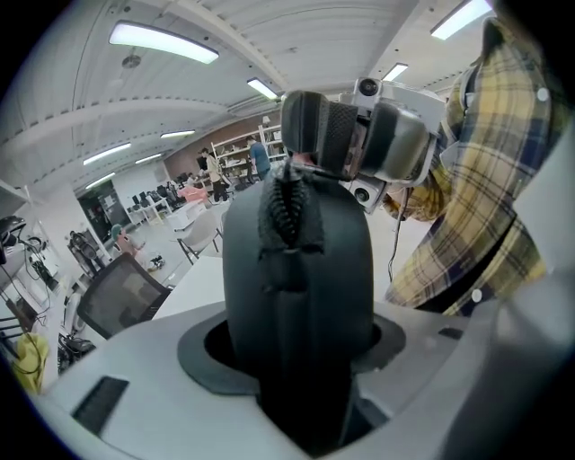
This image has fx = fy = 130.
closer to camera (point x=379, y=275 vs point x=372, y=228): point x=379, y=275
distance from point x=372, y=228 to point x=379, y=275: 84 centimetres
point x=224, y=190 z distance from camera: 376 centimetres
